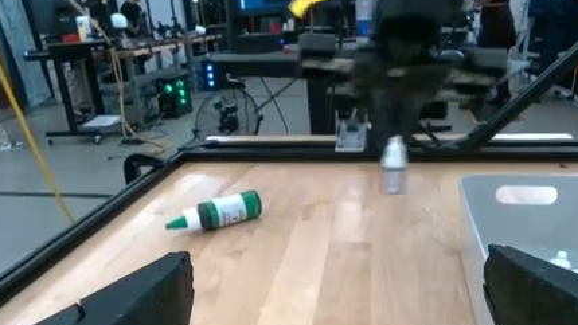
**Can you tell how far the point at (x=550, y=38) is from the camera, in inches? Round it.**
About 161 in

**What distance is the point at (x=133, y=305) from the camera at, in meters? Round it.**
About 0.07 m

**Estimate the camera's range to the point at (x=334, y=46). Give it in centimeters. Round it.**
About 38 cm

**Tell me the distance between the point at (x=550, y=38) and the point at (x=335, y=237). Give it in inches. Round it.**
About 177 in

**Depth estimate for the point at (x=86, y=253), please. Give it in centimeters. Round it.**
About 51 cm

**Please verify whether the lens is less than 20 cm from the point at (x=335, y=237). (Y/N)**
N

